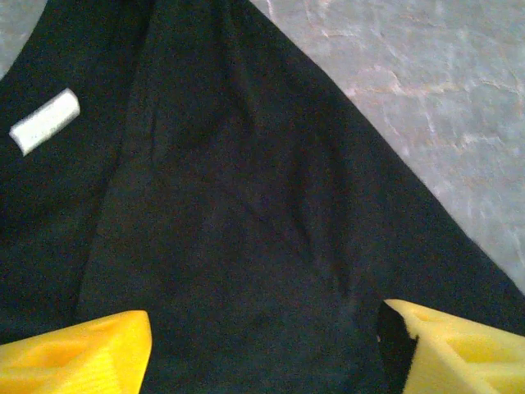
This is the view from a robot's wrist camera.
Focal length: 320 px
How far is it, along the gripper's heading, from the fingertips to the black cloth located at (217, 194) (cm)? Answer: 9.3 cm
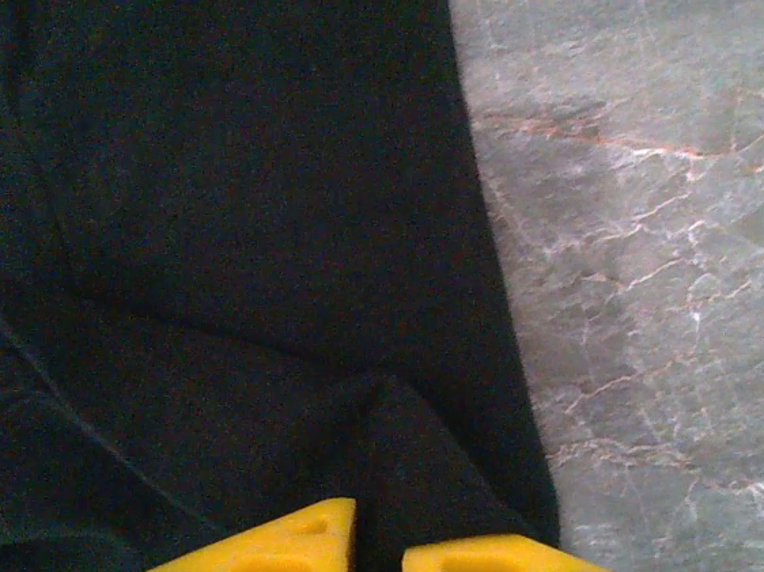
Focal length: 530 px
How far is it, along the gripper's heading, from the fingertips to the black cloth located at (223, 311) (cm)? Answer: 5.4 cm
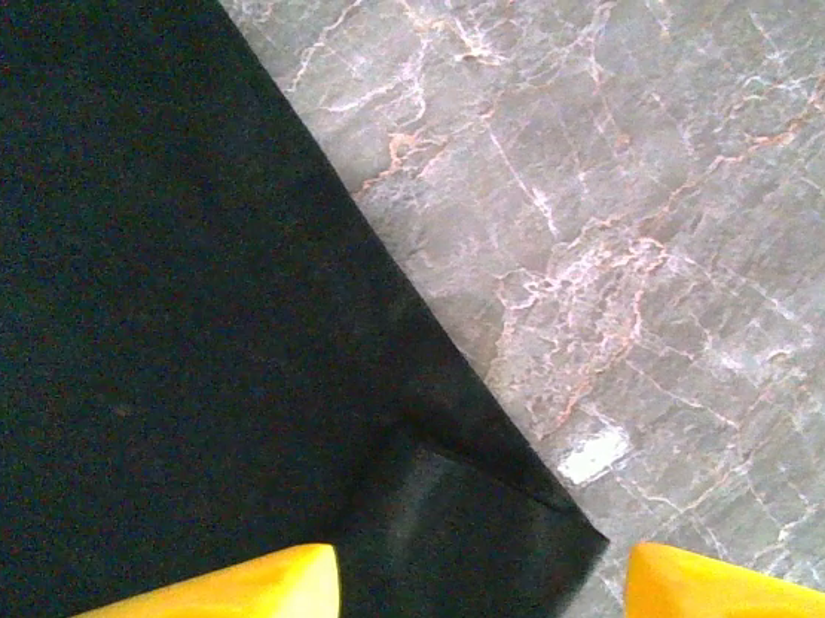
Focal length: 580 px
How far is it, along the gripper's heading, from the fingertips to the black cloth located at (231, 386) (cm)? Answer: 5.3 cm
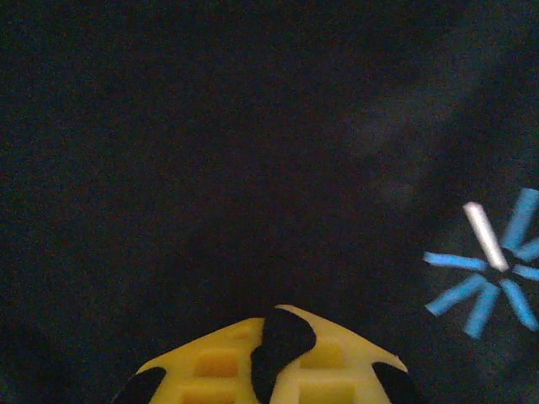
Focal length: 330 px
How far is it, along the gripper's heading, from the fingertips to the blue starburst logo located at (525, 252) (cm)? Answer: 2.1 cm
